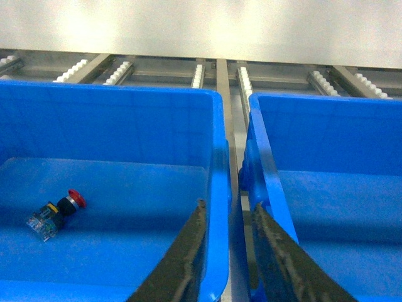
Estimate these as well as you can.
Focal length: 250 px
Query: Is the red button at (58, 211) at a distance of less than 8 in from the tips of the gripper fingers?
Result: nope
